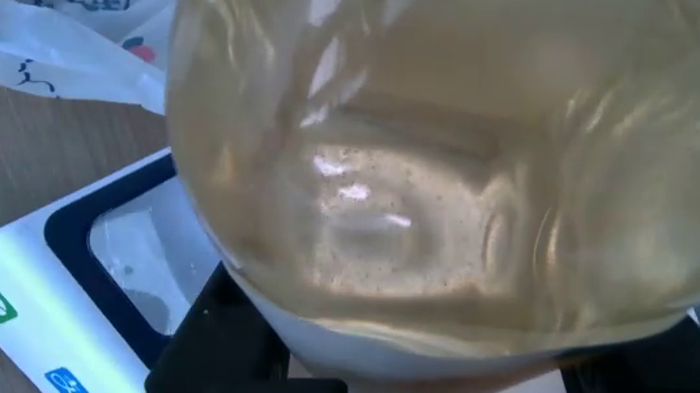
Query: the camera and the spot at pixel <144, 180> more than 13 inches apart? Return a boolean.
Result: False
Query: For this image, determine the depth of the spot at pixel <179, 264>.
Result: 8.2 inches
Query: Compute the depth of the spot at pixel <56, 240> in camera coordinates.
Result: 7.1 inches
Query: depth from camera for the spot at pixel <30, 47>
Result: 7.3 inches
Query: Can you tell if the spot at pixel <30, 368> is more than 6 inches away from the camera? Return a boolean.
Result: True
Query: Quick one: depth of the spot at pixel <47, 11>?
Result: 7.6 inches
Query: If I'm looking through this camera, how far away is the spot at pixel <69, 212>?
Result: 7.3 inches
